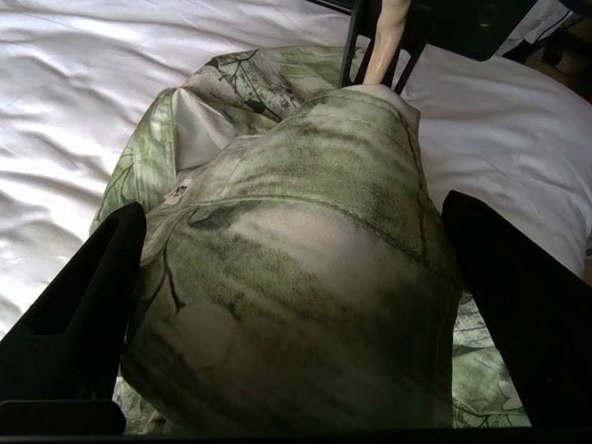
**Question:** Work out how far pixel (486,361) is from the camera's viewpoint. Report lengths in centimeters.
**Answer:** about 31.5 cm

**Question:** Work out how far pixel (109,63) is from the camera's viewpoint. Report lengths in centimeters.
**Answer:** about 37.5 cm

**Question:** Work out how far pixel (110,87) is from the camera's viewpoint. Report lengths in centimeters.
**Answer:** about 36.4 cm

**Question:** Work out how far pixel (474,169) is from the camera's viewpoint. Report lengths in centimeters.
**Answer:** about 42.2 cm

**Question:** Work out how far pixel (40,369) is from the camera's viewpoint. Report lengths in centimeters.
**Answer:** about 6.0 cm

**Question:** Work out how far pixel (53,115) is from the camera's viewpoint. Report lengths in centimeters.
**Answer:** about 33.9 cm

